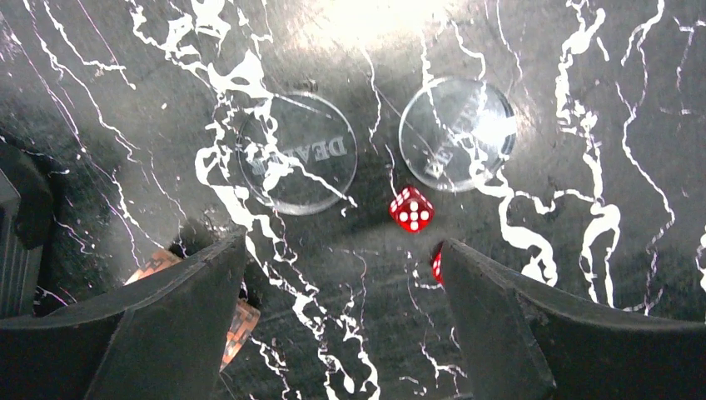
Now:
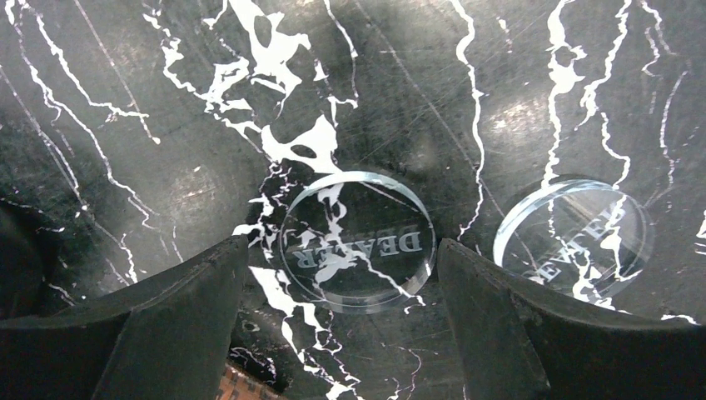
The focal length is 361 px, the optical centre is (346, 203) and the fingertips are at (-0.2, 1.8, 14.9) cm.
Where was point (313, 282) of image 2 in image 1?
[262, 190]
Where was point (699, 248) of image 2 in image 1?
[562, 127]
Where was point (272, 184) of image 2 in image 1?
[221, 111]
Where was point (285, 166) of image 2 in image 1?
[228, 95]
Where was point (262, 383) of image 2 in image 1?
[241, 304]
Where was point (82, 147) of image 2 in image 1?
[79, 99]
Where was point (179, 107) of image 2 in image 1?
[147, 58]
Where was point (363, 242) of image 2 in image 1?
[300, 148]
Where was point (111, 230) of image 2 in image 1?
[105, 167]
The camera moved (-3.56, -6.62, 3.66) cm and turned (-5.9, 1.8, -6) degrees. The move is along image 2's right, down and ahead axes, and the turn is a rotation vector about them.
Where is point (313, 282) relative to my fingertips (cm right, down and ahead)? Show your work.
Same point in image 1: (262, 190)
Lens distortion: small
Corrected for the turn = (262, 190) rotated by (5.9, -1.8, 6) degrees = (253, 143)
Disparity in y = 143 - 282 = -139 px
Pixels from centre = 143 - 203 = -60 px
Depth = (focal length * move down - pixels from centre * move ahead) / disparity = (361 * (-6.62) - (-60) * 3.66) / (-139) = (-2389.82 - (-219.6)) / (-139) = -2170.22 / (-139) = 15.6 cm
Right of the camera = (x - centre x) * depth / focal length = (313 - 346) * 15.6 / 361 = -1.4 cm
Down from the camera = (y - centre y) * depth / focal length = (282 - 203) * 15.6 / 361 = 3.4 cm
From the fingertips = (right, down, depth) - fingertips = (-1.4, 3.4, 15.6) - (-0.2, 1.8, 14.9) = (-1.2, 1.6, 0.7) cm
Would closing now pinch that exact spot? maybe
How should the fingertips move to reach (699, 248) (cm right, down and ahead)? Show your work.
Same point in image 1: (562, 127)
Lens distortion: small
Corrected for the turn = (562, 127) rotated by (5.9, -1.8, 6) degrees = (560, 112)
Disparity in x = 560 - 699 = -139 px
Pixels from centre = 560 - 346 = 214 px
Depth = (focal length * move right - pixels from centre * move ahead) / disparity = (361 * (-3.56) - 214 * 3.66) / (-139) = (-1285.16 - 783.24) / (-139) = -2068.4 / (-139) = 14.9 cm
Right of the camera ~ 14.8 cm
Down from the camera ~ 1.9 cm
From the fingertips = (right, down, depth) - fingertips = (14.8, 1.9, 14.9) - (-0.2, 1.8, 14.9) = (15.0, 0.1, 0.0) cm
Would closing now pinch that exact spot? no
